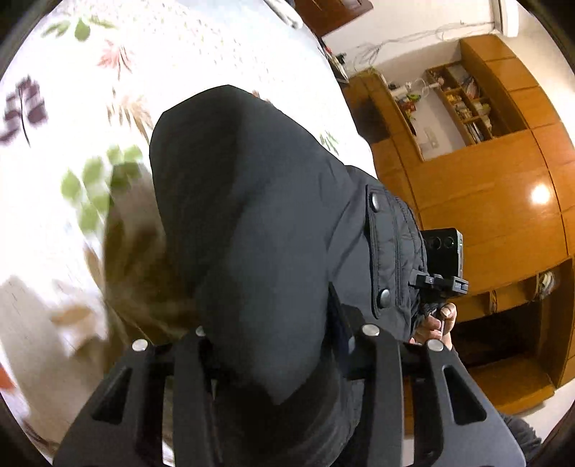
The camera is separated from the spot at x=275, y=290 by 2.9 inches.
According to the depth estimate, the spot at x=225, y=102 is 3.3 inches from the camera.
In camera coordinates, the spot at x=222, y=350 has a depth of 2.7 inches.
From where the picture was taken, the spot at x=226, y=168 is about 3.1 inches away.
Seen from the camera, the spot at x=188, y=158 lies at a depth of 3.3 inches.
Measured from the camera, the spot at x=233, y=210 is 2.9 inches away.
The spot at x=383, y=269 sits 6.2 inches from the camera.
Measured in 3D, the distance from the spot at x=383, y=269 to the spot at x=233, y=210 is 5.1 inches.
